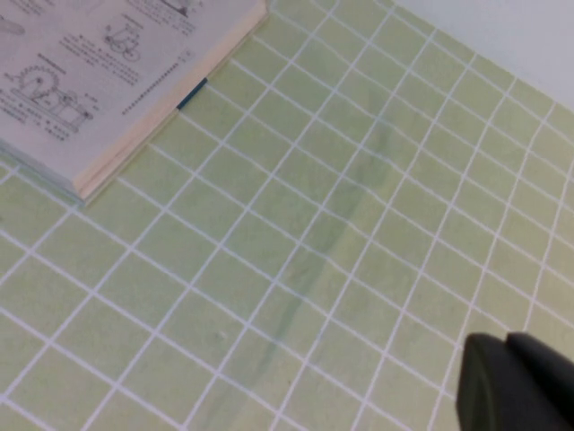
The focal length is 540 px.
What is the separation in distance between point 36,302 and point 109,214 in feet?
0.242

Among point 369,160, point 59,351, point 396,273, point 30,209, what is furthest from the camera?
point 369,160

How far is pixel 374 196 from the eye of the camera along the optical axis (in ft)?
1.475

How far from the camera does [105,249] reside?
0.358m

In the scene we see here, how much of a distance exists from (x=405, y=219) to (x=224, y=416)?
0.710ft

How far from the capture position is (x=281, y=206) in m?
0.416

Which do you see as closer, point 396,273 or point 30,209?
point 30,209

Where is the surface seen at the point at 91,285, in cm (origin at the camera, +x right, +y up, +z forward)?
(-12.2, -3.7, 34.5)

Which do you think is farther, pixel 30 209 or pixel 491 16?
pixel 491 16

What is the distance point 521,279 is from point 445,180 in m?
0.105

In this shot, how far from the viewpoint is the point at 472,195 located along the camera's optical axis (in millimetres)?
485

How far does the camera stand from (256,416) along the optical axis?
13.38 inches

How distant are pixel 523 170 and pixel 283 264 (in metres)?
0.271

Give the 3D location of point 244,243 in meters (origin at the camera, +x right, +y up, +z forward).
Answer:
(-0.029, -0.012, 0.392)

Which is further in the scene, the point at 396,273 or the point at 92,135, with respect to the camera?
the point at 396,273

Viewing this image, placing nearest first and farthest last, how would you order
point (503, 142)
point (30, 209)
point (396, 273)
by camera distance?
point (30, 209) → point (396, 273) → point (503, 142)

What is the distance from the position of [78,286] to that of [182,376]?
86 millimetres

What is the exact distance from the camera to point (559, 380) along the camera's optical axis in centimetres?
9.5

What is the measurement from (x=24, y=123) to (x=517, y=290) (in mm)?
396

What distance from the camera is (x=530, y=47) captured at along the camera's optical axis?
0.539 m

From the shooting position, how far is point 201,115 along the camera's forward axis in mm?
431

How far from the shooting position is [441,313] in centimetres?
41.9

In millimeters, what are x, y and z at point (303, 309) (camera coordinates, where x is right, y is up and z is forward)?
(13, -58, 383)
